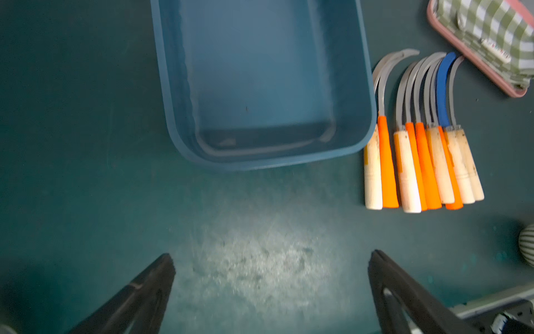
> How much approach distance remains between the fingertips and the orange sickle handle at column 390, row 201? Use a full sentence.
Only counting the approach direction, the orange sickle handle at column 390, row 201 is forward of the fingertip plane by 181 mm.
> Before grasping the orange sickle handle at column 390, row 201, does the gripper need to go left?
no
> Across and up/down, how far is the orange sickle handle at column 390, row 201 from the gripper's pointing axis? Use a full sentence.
To line the gripper up with the orange sickle handle at column 390, row 201 in its own frame, it should move 202 mm to the right and 100 mm down.
